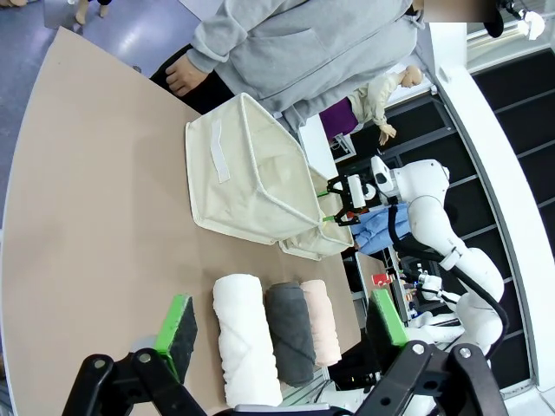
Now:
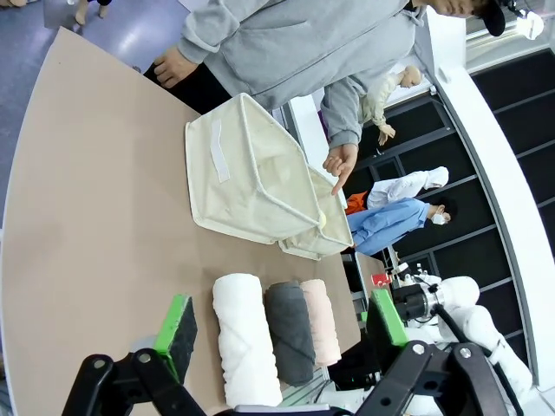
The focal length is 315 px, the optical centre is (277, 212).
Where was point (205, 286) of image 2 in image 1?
[206, 286]
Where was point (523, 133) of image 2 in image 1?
[524, 133]
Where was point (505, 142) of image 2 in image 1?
[505, 142]
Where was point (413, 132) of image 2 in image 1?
[413, 131]
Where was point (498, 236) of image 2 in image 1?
[498, 235]
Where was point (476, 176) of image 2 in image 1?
[477, 176]
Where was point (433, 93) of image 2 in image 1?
[433, 92]
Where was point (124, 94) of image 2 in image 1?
[124, 94]
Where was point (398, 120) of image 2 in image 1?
[399, 119]
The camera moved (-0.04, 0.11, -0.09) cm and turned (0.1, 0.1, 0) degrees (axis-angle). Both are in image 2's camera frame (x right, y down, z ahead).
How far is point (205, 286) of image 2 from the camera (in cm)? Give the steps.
Same point in image 1: (206, 286)
Lens distortion: small
With the camera's turn undone = (206, 286) rotated by (-0.1, -0.1, 0) degrees = (205, 287)
Shift in y = 287 - 286 = 1 px, too small to triangulate
Depth by eye ~ 48.6 cm
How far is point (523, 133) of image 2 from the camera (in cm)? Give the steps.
Same point in image 1: (524, 133)
Lens distortion: too large to triangulate
Depth by eye ~ 322.4 cm
